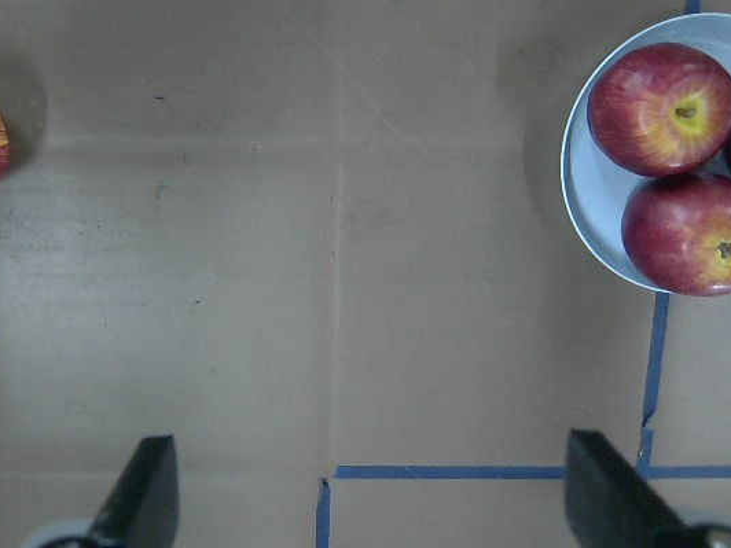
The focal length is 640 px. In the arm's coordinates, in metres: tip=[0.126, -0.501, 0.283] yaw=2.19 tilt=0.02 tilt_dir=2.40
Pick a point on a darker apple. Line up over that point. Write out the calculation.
Darker apple: at (689, 224)
Spot straight below the gripper: (331, 263)
Gap right in the image ≈ 0.210 m
Gap up in the image ≈ 0.028 m
Image right, in the arm's axes = (cos(yaw), sin(yaw)) = (cos(2.19), sin(2.19)) = (-0.580, 0.814)
Image up, in the arm's axes = (-sin(yaw), cos(yaw)) = (-0.814, -0.580)
Move = gap right · image right + gap up · image up = 0.210 · (-0.580, 0.814) + 0.028 · (-0.814, -0.580) = (-0.145, 0.155) m
Goal = tip + move = (0.126, -0.501) + (-0.145, 0.155) = (-0.019, -0.346) m
Distance to move = √((-0.145)² + 0.155²) = 0.212 m
Lined up before moving (within 0.02 m)? 0.212 ≥ 0.02, so no
